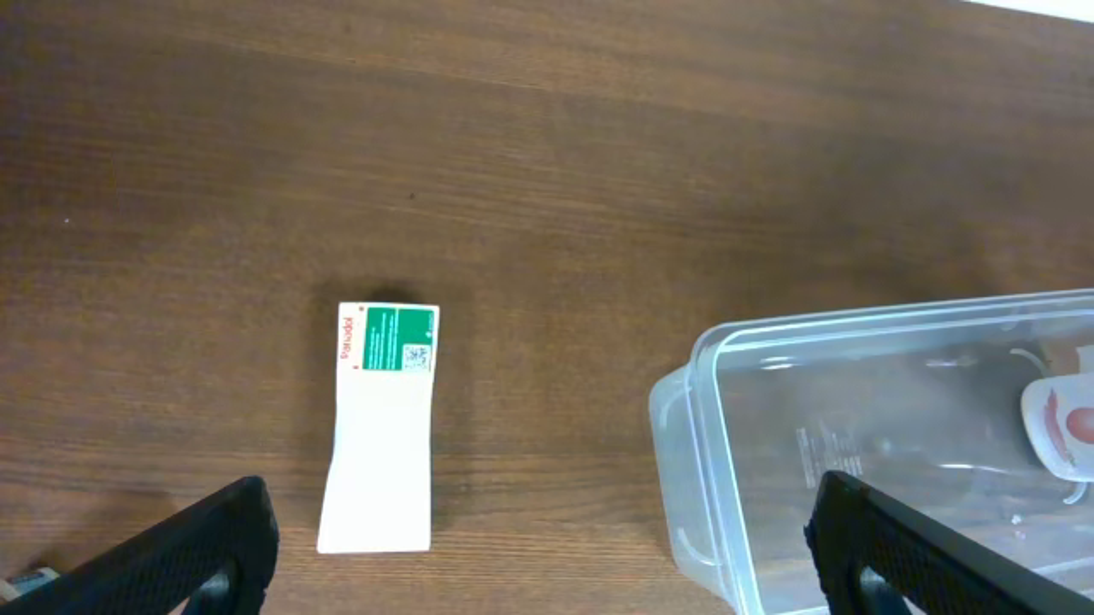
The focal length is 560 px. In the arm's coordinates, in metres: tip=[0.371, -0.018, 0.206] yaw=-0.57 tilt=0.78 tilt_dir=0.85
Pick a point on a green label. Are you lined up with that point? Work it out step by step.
Green label: at (385, 339)
Where the gripper would land if lowered vertically: (484, 491)
Error right in the image ≈ -0.055 m
Error up in the image ≈ 0.073 m
Image right, in the arm's axes = (cos(yaw), sin(yaw)) = (cos(-0.57), sin(-0.57)) = (0.842, -0.540)
Image up, in the arm's axes = (-sin(yaw), cos(yaw)) = (0.540, 0.842)
Move = error right · image right + error up · image up = -0.055 · (0.842, -0.540) + 0.073 · (0.540, 0.842) = (-0.007, 0.091) m
Goal = tip + move = (0.371, -0.018) + (-0.007, 0.091) = (0.364, 0.073) m
Distance to move = √((-0.007)² + 0.091²) = 0.091 m
Lined up (within 0.02 m)? 0.091 ≥ 0.02, so no
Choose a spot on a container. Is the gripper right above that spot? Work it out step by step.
Container: at (889, 446)
Where the gripper would land if lowered vertically: (484, 491)
Error right in the image ≈ 0.250 m
Error up in the image ≈ 0.027 m
Image right, in the arm's axes = (cos(yaw), sin(yaw)) = (cos(-0.57), sin(-0.57)) = (0.842, -0.540)
Image up, in the arm's axes = (-sin(yaw), cos(yaw)) = (0.540, 0.842)
Move = error right · image right + error up · image up = 0.250 · (0.842, -0.540) + 0.027 · (0.540, 0.842) = (0.225, -0.112) m
Goal = tip + move = (0.371, -0.018) + (0.225, -0.112) = (0.596, -0.130) m
Distance to move = √(0.225² + (-0.112)²) = 0.251 m
Lined up (within 0.02 m)? 0.251 ≥ 0.02, so no
